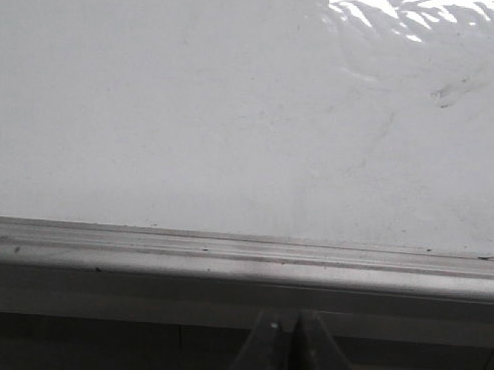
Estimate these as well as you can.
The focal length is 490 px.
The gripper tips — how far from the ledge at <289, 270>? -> 80 millimetres.
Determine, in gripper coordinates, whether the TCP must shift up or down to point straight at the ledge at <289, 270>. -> Down.
